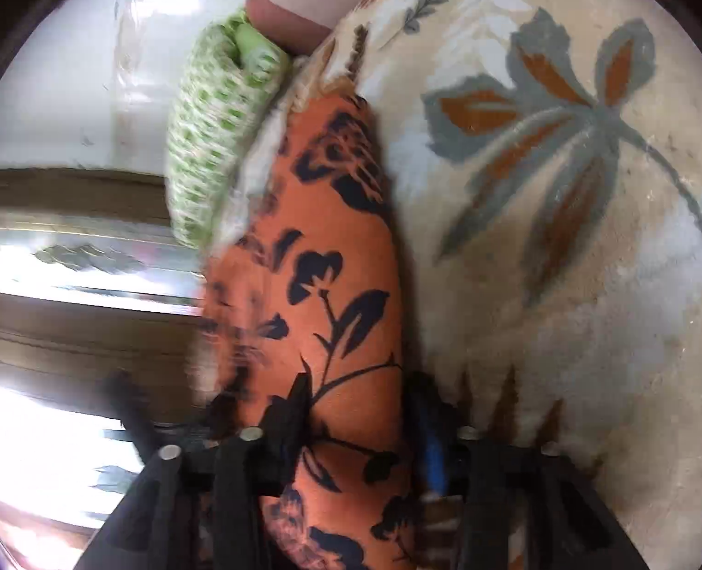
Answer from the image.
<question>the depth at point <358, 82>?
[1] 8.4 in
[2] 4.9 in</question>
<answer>[1]</answer>
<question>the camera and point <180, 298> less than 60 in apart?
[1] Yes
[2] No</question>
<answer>[1]</answer>
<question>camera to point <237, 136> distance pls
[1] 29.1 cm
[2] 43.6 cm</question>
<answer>[2]</answer>
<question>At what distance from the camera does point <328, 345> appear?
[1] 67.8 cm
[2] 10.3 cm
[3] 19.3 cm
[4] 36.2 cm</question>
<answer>[2]</answer>
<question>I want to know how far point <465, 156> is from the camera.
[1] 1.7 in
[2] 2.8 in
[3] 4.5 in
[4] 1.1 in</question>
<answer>[3]</answer>
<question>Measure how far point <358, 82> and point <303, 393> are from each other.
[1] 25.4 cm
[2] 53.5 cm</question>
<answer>[1]</answer>
